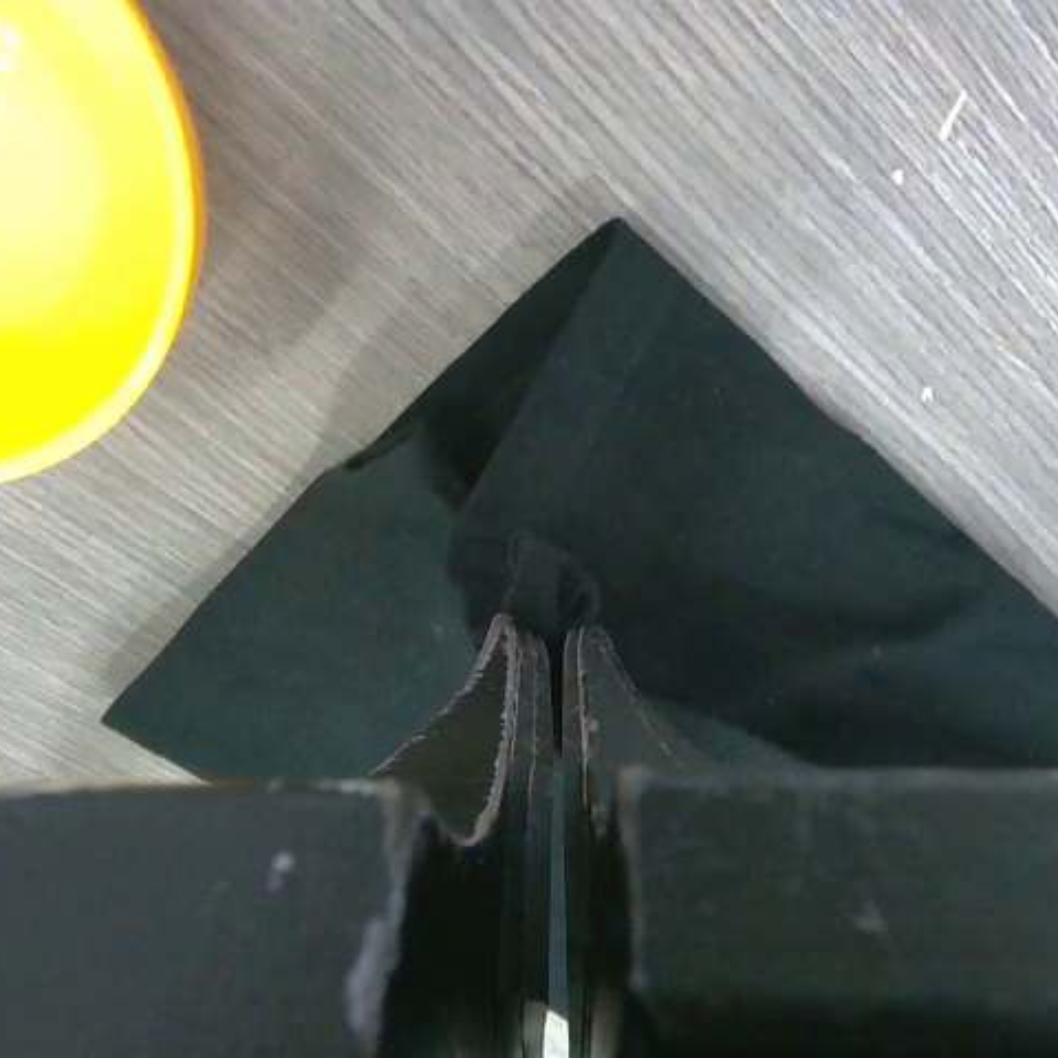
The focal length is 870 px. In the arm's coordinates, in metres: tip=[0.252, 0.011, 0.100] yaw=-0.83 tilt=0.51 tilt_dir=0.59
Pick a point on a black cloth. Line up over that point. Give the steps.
Black cloth: at (611, 463)
Going straight down, the gripper lands at: (530, 493)
Offset right in the picture ≈ 0.021 m
Offset up in the picture ≈ 0.007 m
Picture right, in the arm's axes = (cos(yaw), sin(yaw)) = (cos(-0.83), sin(-0.83)) = (0.675, -0.738)
Picture up, in the arm's axes = (-sin(yaw), cos(yaw)) = (0.738, 0.675)
Move = offset right × picture right + offset up × picture up = 0.021 × (0.675, -0.738) + 0.007 × (0.738, 0.675) = (0.019, -0.011) m
Goal = tip + move = (0.252, 0.011) + (0.019, -0.011) = (0.271, 0.000) m
Length of the move = √(0.019² + (-0.011)²) = 0.022 m
Lined up already (within 0.02 m)? 0.022 ≥ 0.02, so no
